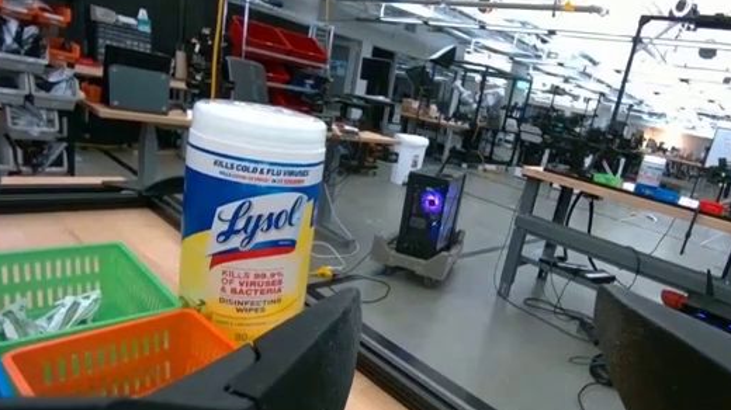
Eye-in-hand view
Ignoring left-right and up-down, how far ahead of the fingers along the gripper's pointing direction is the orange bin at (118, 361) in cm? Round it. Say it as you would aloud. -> sixteen centimetres
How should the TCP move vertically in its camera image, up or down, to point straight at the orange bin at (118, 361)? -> down
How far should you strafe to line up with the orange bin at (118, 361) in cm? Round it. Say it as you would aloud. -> twenty-three centimetres to the left
